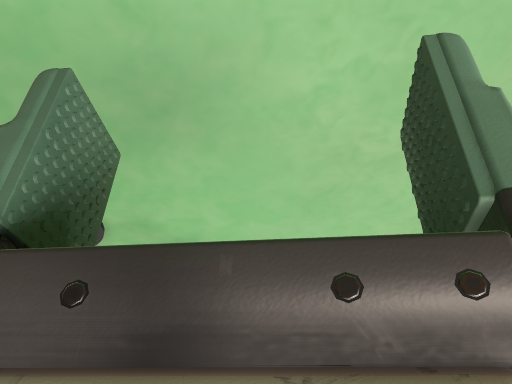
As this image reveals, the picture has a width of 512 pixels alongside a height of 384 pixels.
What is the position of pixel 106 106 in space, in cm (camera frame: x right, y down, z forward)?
(-16.5, -9.4, 46.5)

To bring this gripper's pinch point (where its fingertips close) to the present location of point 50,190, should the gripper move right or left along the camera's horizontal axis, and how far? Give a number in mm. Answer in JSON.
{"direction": "left", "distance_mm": 49}

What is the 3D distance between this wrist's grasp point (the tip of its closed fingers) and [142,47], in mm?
316

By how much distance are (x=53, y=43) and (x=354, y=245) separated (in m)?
0.419

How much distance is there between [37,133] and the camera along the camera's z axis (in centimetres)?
10.3

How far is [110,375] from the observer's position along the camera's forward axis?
0.200 ft

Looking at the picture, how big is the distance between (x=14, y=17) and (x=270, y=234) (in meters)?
0.464

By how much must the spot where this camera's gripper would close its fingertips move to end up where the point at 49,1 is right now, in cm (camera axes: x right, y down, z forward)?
(-17.6, -13.8, 23.7)

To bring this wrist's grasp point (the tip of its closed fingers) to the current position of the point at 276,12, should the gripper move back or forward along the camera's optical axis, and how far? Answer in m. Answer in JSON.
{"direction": "forward", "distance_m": 0.249}

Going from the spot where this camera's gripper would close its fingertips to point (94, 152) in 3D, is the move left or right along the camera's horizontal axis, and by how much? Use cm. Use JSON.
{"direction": "left", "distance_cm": 4.7}

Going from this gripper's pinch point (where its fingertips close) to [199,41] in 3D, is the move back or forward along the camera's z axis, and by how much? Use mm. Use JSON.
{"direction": "forward", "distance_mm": 272}

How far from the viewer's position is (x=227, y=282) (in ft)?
0.216

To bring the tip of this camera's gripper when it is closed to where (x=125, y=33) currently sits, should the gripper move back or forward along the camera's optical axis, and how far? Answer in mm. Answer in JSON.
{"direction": "forward", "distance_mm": 263}

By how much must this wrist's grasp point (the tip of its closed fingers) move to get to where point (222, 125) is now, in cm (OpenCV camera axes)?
(-3.7, -5.1, 36.4)

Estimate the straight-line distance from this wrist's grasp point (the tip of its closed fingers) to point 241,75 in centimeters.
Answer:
31.9

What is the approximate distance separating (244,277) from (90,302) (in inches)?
0.97

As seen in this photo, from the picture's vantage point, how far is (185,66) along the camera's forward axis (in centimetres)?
42.3

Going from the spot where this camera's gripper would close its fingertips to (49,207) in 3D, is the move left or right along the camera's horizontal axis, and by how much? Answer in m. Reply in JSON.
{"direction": "left", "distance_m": 0.049}

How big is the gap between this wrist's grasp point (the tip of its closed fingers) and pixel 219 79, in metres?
0.324

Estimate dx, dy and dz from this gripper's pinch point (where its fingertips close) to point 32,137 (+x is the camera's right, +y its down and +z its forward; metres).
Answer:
(-0.052, 0.014, -0.026)
